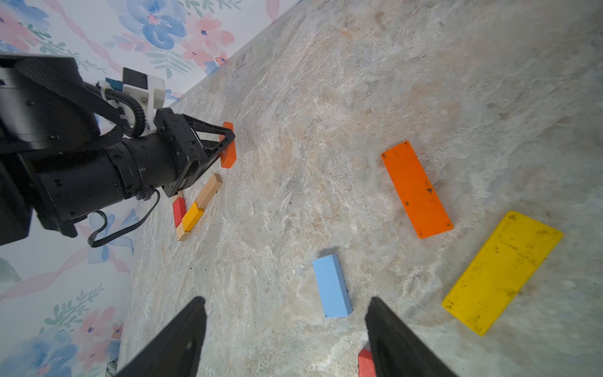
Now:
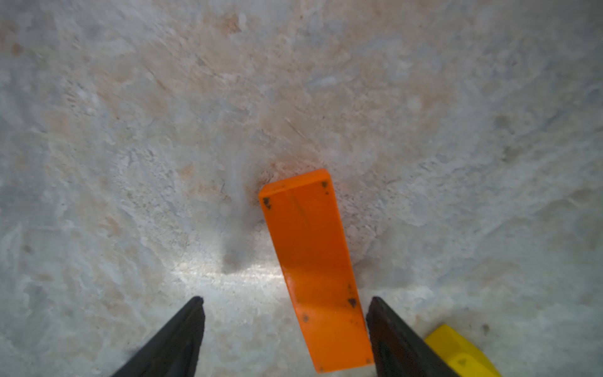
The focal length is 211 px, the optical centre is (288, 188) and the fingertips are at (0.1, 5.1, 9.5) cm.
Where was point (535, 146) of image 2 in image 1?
[516, 108]
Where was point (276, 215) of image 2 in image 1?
[387, 159]
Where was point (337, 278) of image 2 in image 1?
[419, 180]
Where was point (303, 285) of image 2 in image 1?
[404, 186]
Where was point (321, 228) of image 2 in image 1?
[407, 160]
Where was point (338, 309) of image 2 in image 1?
[423, 195]
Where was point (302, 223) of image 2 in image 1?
[399, 160]
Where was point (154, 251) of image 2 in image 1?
[337, 195]
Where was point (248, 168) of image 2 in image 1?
[376, 152]
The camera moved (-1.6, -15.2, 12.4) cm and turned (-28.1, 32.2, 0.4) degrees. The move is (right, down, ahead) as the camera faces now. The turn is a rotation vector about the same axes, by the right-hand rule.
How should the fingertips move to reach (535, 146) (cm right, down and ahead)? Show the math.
In image 1: (516, 108)
Lens distortion: small
Without the rotation = (516, 108) rotated by (28.1, -32.2, -0.4) degrees = (374, 12)
Parallax in x = 374 - 535 = -161 px
Pixels from centre = 374 - 288 = 86 px
Depth = (focal length * move right - pixels from centre * move ahead) / parallax = (211 * (-1.6) - 86 * 12.4) / (-161) = (-337.6 - 1066.4) / (-161) = -1404 / (-161) = 8.7 cm
Right of the camera = (x - centre x) * depth / focal length = (535 - 288) * 8.7 / 211 = 10.2 cm
Down from the camera = (y - centre y) * depth / focal length = (146 - 188) * 8.7 / 211 = -1.7 cm
From the fingertips = (right, down, depth) - fingertips = (10.2, -1.7, 8.7) - (0.1, 5.1, 9.5) = (10.1, -6.8, -0.8) cm
If I closed now, would that point be between the fingertips? no
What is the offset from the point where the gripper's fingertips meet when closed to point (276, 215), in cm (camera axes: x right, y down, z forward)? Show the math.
In image 1: (387, 159)
Lens distortion: small
Without the rotation = (387, 159) rotated by (28.1, -32.2, -0.4) degrees = (265, 42)
Parallax in y = 42 - 215 = -173 px
Pixels from centre = 42 - 188 = -146 px
Depth = (focal length * move down - pixels from centre * move ahead) / parallax = (211 * (-15.2) - (-146) * 12.4) / (-173) = (-3207.2 - (-1810.4)) / (-173) = -1396.8 / (-173) = 8.1 cm
Right of the camera = (x - centre x) * depth / focal length = (276 - 288) * 8.1 / 211 = -0.5 cm
Down from the camera = (y - centre y) * depth / focal length = (215 - 188) * 8.1 / 211 = 1.0 cm
From the fingertips = (right, down, depth) - fingertips = (-0.5, 1.0, 8.1) - (0.1, 5.1, 9.5) = (-0.6, -4.1, -1.4) cm
If I closed now, would that point be between the fingertips? no
